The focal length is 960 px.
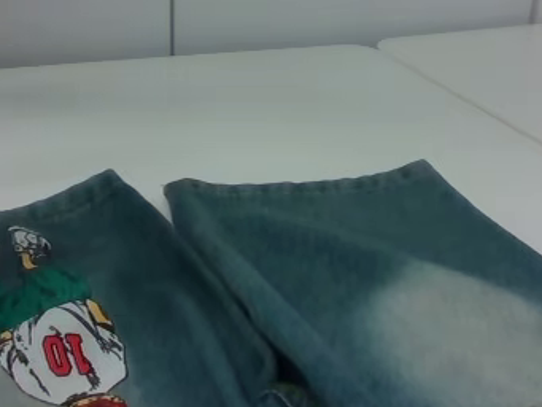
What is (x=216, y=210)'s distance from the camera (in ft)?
1.866

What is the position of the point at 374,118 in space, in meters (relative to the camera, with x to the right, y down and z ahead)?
(0.081, -0.067, 0.756)

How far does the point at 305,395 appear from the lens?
0.423 metres

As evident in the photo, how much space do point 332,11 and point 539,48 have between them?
203 millimetres

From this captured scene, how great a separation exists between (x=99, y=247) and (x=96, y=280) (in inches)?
1.33

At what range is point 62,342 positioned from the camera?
1.519 feet

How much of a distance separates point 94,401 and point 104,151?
28.0cm

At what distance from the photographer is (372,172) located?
26.06 inches

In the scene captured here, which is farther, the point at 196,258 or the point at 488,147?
the point at 488,147

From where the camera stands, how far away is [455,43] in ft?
3.120

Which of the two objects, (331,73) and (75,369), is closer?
(75,369)

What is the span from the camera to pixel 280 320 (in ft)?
1.522

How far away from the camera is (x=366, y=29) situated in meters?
0.954

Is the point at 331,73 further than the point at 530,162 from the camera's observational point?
Yes

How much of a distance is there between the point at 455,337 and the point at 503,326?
2.8 centimetres

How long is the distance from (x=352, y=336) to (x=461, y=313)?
0.206 feet

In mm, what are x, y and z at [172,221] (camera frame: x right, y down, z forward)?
(-58, 11, 566)

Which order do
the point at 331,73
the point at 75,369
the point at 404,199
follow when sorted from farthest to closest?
the point at 331,73 > the point at 404,199 > the point at 75,369

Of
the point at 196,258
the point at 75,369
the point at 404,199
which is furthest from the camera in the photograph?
the point at 404,199

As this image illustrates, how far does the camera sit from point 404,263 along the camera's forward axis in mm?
542

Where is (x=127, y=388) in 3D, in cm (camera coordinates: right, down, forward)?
(-6.4, 8.3, 43.6)

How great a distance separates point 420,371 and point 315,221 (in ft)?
0.478

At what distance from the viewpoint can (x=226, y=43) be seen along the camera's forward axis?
90.9 centimetres
